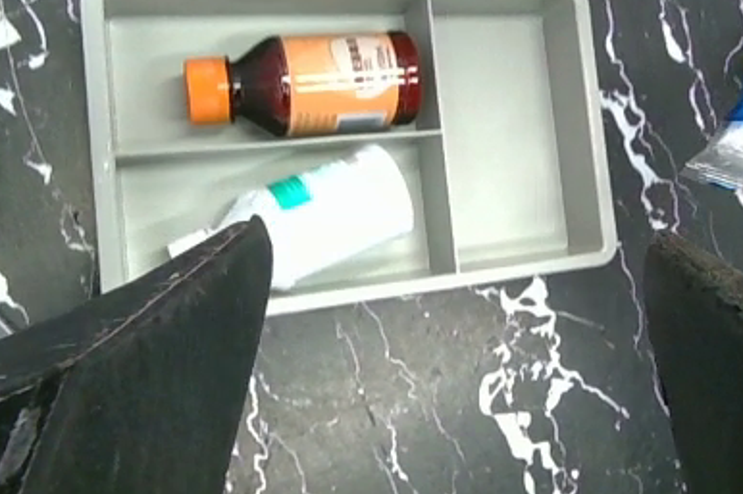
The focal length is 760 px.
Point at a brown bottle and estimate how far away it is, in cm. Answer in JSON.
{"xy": [297, 85], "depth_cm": 31.5}
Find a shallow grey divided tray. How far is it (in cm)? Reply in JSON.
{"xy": [503, 162], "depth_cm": 39.7}
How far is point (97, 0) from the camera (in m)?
0.298
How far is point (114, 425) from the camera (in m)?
0.085
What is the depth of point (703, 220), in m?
0.445
